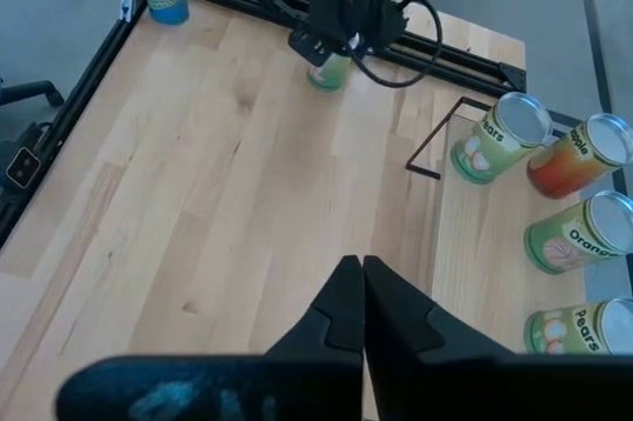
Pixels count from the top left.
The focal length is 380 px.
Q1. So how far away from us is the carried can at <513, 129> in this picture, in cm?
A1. Roughly 40.7 cm.

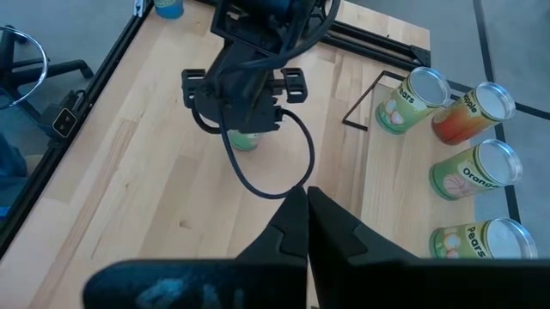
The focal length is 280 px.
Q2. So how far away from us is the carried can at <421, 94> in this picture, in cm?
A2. Roughly 40.5 cm.

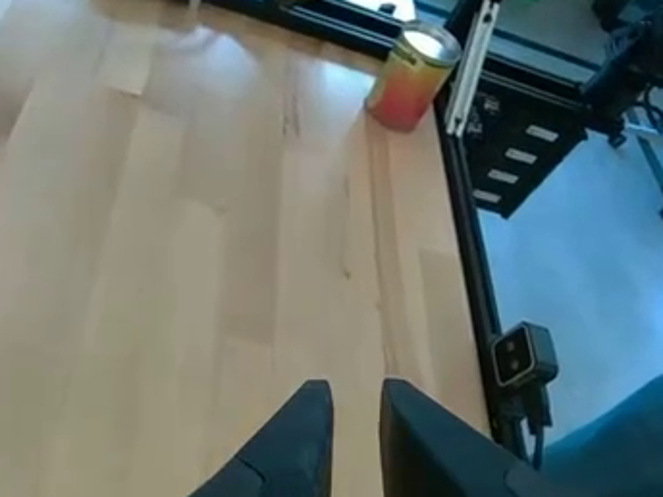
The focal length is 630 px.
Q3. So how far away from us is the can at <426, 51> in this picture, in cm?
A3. Roughly 63.0 cm.

